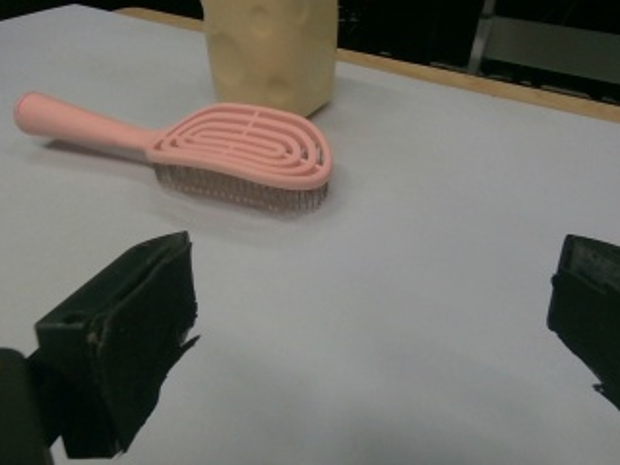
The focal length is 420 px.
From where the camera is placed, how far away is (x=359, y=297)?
0.211 meters

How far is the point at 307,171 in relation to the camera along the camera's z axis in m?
0.249

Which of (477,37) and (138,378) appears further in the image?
(477,37)

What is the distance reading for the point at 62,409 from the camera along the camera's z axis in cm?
6.5

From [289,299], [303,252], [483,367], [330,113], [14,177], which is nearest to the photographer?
[483,367]

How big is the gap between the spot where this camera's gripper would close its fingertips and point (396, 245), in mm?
132

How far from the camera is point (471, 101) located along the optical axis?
1.259 feet

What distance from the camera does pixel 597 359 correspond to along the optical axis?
0.076m

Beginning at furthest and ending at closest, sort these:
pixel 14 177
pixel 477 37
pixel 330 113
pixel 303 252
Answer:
pixel 477 37 > pixel 330 113 > pixel 14 177 > pixel 303 252

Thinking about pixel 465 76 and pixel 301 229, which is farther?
pixel 465 76

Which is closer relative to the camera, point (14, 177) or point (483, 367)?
point (483, 367)

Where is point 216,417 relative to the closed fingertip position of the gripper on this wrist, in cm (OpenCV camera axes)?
(-5.1, 6.4, 5.4)

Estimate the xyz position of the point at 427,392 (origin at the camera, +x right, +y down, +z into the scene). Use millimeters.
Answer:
(49, 67, 173)

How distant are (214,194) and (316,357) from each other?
133mm

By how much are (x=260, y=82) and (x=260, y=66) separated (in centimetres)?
1.2

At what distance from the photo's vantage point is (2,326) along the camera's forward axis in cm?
19.9

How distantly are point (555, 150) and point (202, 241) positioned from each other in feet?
0.896

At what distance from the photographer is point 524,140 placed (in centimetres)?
33.1

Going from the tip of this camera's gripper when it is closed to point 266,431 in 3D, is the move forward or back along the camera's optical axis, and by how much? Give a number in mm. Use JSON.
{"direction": "forward", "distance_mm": 50}

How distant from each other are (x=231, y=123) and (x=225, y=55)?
0.235 feet

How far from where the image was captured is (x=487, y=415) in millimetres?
165

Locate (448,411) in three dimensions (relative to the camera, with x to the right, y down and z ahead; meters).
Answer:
(0.056, 0.072, 0.166)

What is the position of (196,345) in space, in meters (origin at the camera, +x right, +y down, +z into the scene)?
(-0.051, 0.051, 0.191)

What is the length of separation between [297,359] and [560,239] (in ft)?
0.566

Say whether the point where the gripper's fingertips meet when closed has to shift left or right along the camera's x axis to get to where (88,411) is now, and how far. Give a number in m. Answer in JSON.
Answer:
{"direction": "left", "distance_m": 0.047}

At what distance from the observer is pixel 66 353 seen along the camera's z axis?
6.2 cm

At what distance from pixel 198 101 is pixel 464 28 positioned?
148.4 centimetres
